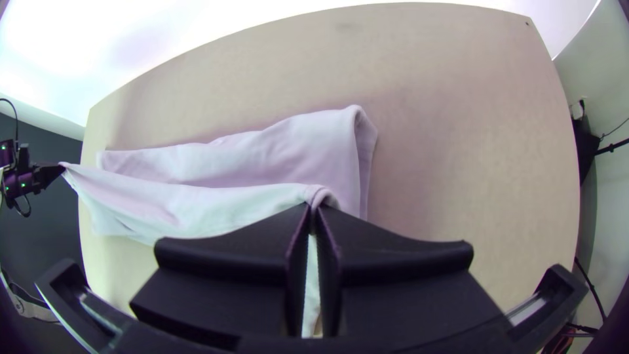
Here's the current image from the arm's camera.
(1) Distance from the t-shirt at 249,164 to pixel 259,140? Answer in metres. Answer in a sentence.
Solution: The distance of pixel 259,140 from the t-shirt at 249,164 is about 0.024 metres.
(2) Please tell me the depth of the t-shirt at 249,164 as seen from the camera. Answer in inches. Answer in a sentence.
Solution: The estimated depth of the t-shirt at 249,164 from the camera is 8.2 inches.
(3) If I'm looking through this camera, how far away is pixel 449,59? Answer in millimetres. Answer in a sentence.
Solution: In camera coordinates, pixel 449,59 has a depth of 209 millimetres.
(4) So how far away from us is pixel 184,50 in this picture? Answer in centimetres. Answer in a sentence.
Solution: The range from the camera to pixel 184,50 is 34.2 centimetres.
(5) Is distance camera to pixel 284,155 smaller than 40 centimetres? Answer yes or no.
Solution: yes
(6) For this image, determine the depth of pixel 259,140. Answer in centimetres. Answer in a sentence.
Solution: From the lens, pixel 259,140 is about 20.8 centimetres away.
